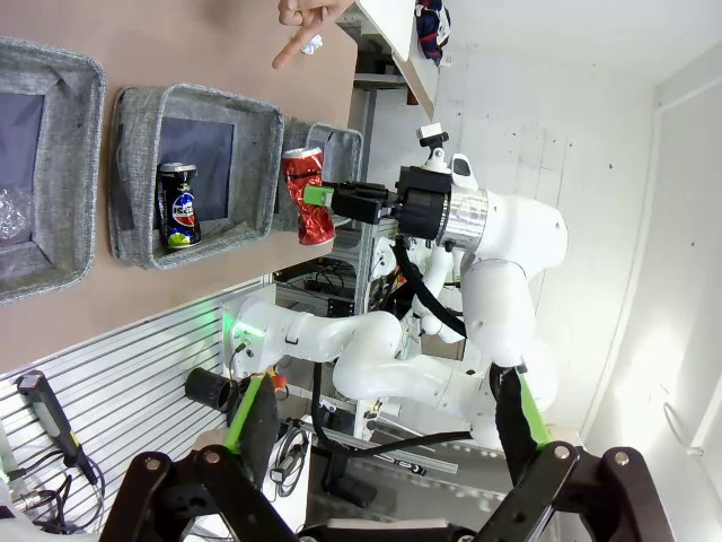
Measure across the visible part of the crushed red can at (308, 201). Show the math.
True size ≈ 12.4 cm
Opposite edges: (300, 149), (315, 244)
Size in the image = √((315 − 300)² + (244 − 149)²) = 96 px
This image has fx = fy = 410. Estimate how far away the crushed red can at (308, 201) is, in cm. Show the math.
Distance = focal length × true size ÷ size in the image = 410 × 12.4 ÷ 96 = 53.0 cm
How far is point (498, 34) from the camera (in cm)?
271.9
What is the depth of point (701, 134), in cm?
189.1
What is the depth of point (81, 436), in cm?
56.7
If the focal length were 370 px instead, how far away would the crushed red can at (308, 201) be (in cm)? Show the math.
Distance = focal length × true size ÷ size in the image = 370 × 12.4 ÷ 96 = 47.8 cm
